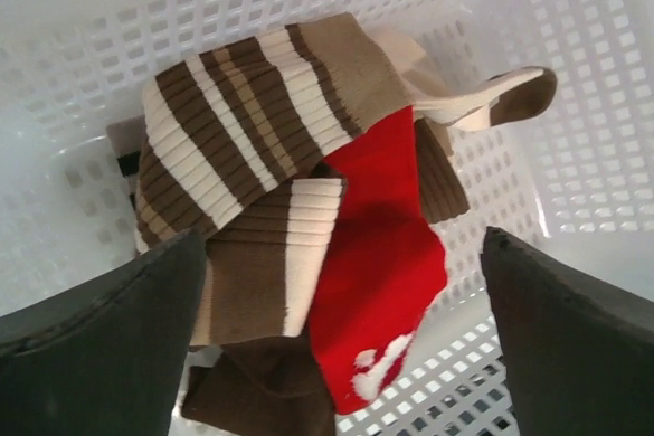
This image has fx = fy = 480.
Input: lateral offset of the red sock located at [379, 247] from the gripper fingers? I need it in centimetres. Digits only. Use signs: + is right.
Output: +1.7
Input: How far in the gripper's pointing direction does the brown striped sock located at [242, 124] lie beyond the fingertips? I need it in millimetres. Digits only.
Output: 74
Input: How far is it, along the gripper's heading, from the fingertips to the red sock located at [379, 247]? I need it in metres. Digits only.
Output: 0.046
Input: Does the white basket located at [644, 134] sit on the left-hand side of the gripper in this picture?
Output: nope
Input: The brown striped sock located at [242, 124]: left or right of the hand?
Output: left
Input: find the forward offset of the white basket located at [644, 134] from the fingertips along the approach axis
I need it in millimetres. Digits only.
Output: 117
